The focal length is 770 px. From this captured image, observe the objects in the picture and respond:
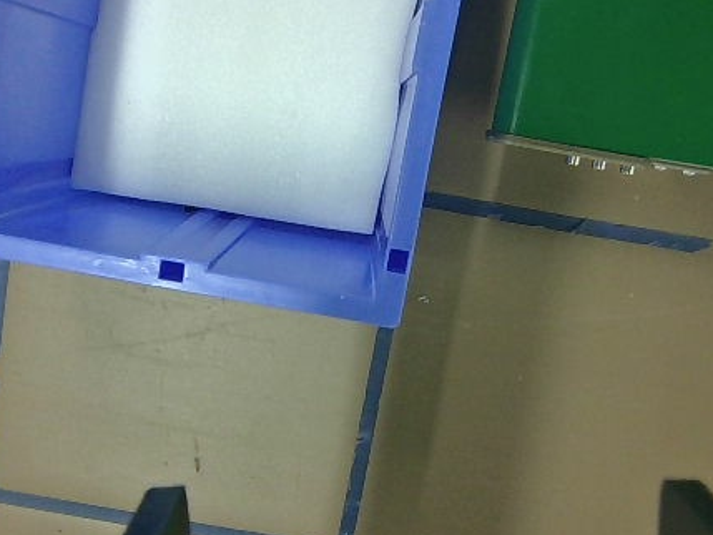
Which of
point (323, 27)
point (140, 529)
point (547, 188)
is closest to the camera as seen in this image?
point (140, 529)

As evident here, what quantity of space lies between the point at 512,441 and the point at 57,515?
0.996 ft

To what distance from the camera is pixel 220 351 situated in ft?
1.612

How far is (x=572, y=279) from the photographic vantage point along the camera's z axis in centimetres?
47.4

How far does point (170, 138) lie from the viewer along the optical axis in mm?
430

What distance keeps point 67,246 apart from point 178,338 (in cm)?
15.8

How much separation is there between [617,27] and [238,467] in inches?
13.77

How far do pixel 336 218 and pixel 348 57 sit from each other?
9.0cm

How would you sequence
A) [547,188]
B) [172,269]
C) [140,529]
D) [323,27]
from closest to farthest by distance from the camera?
[140,529] < [172,269] < [323,27] < [547,188]

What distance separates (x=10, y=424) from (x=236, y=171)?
0.233 meters

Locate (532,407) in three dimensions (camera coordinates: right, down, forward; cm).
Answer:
(11.2, 8.9, 49.3)

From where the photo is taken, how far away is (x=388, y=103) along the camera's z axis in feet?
1.391

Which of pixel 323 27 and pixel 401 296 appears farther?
pixel 323 27

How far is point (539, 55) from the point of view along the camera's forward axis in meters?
0.380

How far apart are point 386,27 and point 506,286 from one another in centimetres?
17.3

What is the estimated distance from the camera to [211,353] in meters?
0.492

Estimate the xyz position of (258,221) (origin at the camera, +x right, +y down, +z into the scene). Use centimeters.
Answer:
(-5.6, -2.6, 44.3)

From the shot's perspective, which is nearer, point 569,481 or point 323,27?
point 323,27

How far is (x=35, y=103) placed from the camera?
37.7 centimetres

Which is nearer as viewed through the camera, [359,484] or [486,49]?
[486,49]

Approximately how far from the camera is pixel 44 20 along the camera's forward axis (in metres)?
0.364

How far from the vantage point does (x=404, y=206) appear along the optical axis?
1.088ft

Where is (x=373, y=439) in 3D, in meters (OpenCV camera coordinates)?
(0.011, 0.110, 0.501)
